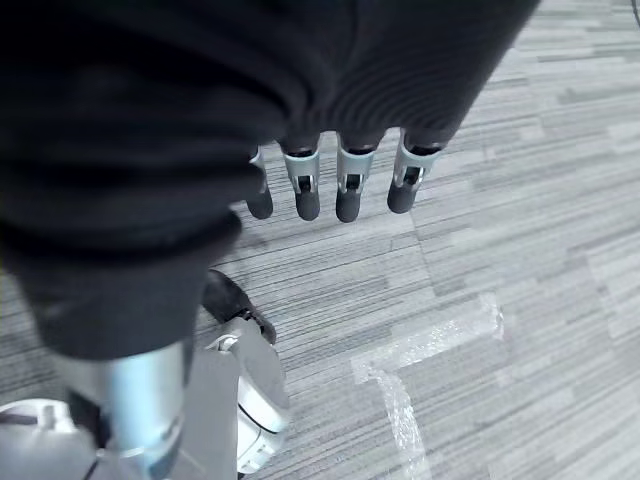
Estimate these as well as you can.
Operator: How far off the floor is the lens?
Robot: 57.6 centimeters
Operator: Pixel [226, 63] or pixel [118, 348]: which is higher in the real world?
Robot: pixel [226, 63]
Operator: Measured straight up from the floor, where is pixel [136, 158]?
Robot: 50.5 centimeters
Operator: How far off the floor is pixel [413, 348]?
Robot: 0.0 centimeters
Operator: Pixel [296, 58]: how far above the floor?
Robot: 51.7 centimeters
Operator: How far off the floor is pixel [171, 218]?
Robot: 49.5 centimeters
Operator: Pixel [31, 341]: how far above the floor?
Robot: 3.5 centimeters
